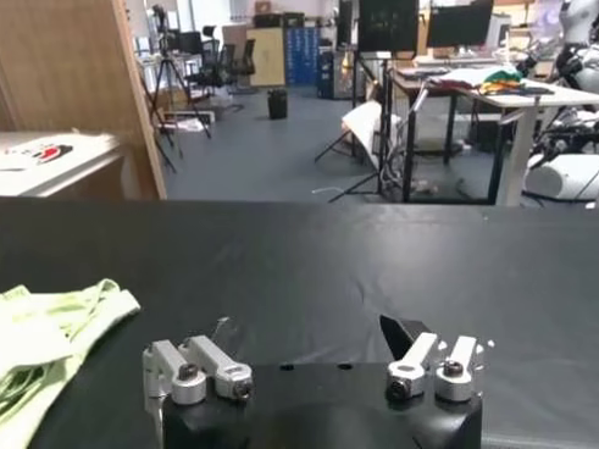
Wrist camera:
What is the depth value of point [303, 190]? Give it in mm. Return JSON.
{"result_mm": 2927}

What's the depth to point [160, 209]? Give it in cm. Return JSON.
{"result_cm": 68.1}

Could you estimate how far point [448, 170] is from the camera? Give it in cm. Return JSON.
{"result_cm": 315.7}

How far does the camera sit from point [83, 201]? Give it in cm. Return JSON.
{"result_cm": 72.4}

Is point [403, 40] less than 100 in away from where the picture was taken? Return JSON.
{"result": true}

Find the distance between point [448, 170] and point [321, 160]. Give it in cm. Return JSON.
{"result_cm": 105.1}

